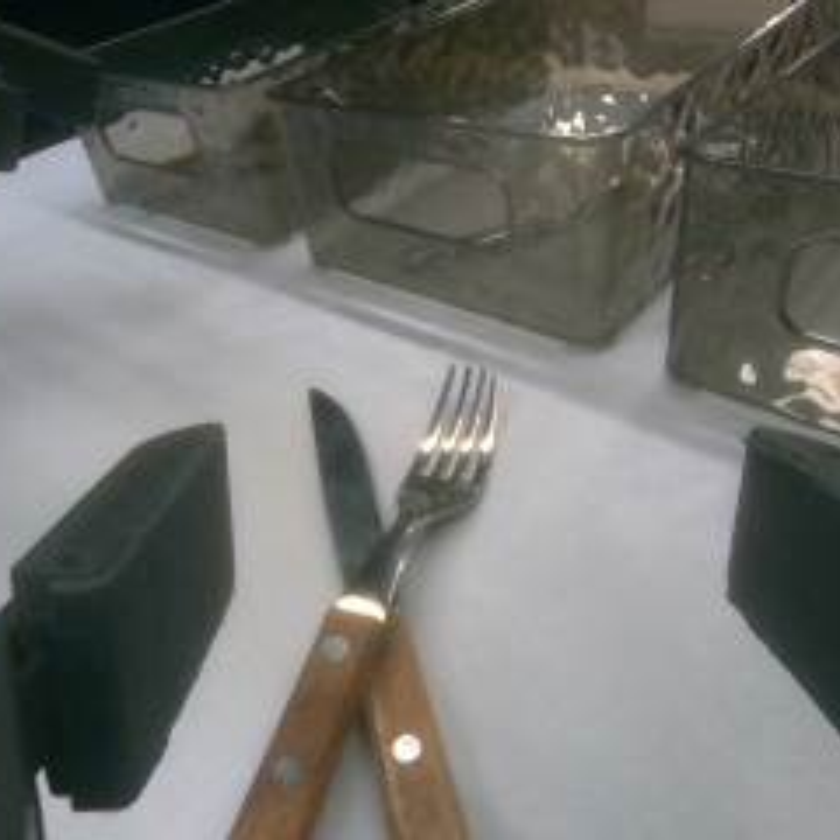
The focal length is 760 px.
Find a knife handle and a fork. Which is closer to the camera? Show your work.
Knife handle: at (400, 747), depth ~ 15.4 cm
Fork: at (442, 488), depth ~ 22.6 cm
Compare the depths: 15.4 < 22.6
Answer: knife handle
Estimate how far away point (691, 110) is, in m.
0.26
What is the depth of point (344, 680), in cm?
16.0
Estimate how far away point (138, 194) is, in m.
0.41
